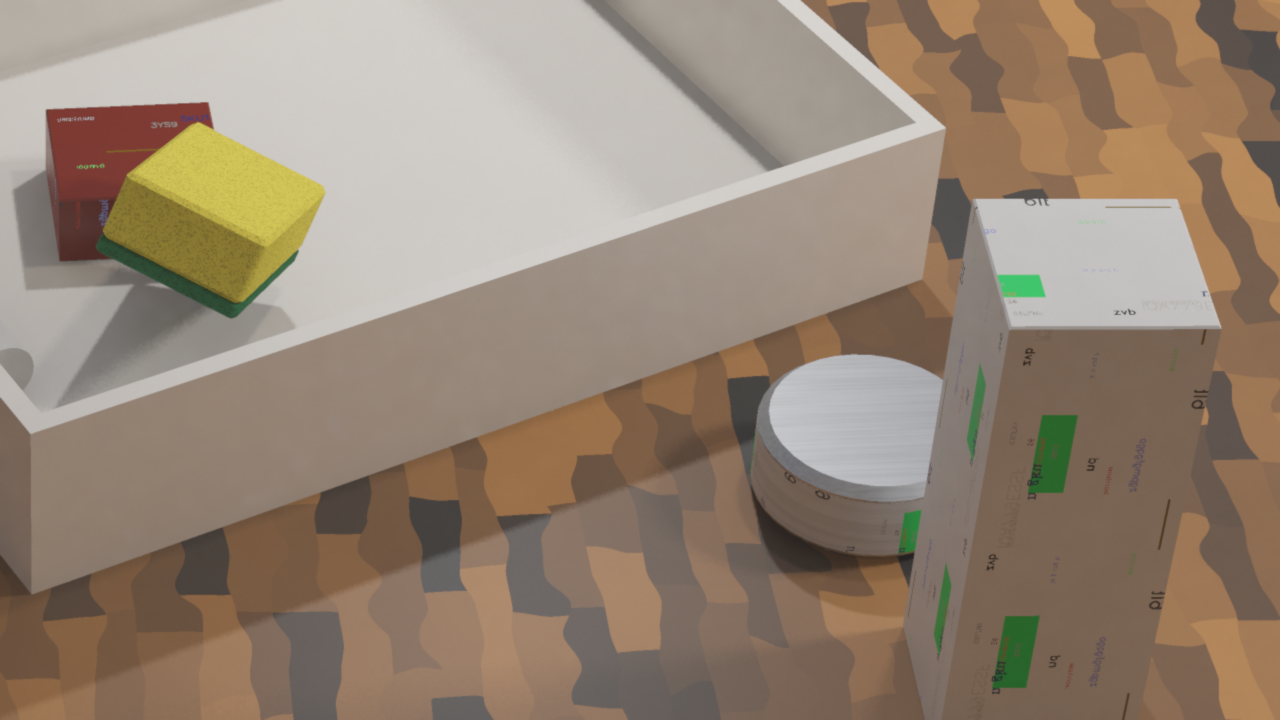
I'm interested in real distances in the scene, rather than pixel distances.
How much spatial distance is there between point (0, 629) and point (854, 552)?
0.314 m

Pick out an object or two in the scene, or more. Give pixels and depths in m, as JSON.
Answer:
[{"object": "can", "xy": [847, 453], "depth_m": 1.585}, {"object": "sponge", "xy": [211, 219], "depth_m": 1.581}]

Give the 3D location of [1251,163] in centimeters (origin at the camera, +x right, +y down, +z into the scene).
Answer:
(25.8, -8.3, 181.3)

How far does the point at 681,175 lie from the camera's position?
1767mm

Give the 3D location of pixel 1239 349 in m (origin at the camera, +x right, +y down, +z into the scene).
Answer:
(0.239, -0.004, 1.712)

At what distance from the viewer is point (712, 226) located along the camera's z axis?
5.373 ft

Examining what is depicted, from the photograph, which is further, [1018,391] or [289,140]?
[289,140]

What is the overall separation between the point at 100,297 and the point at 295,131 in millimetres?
137

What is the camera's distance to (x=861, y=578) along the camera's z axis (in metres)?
1.585

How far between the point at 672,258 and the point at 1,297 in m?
0.263

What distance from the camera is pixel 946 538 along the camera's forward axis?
1.489 meters

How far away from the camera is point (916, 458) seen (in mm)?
1586

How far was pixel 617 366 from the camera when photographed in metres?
1.653

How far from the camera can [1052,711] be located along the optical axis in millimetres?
1502

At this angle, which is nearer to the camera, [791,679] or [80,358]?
[791,679]

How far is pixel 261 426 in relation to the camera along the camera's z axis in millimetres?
1558

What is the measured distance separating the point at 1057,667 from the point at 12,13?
55.2cm

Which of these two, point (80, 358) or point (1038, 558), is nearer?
point (1038, 558)
